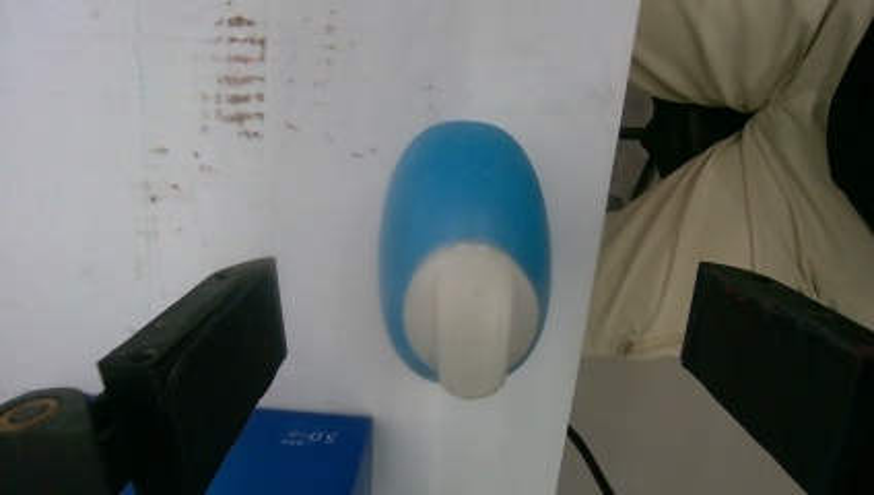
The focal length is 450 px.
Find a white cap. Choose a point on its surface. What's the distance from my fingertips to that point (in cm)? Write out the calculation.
Where the fingertips would meet: at (477, 274), depth ≈ 11.2 cm
White cap: at (471, 310), depth ≈ 10.1 cm
Forward = object depth − fingertip depth = 10.1 − 11.2 = -1.1 cm
Right of the fingertips ≈ -0.3 cm
Down from the fingertips ≈ 0.8 cm
Distance = √(forward² + right² + down²) = √((-1.1)² + (-0.3)² + 0.8²) = 1.4 cm
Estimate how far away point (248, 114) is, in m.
0.280
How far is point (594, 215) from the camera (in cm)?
28.9
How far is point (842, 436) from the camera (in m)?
0.064
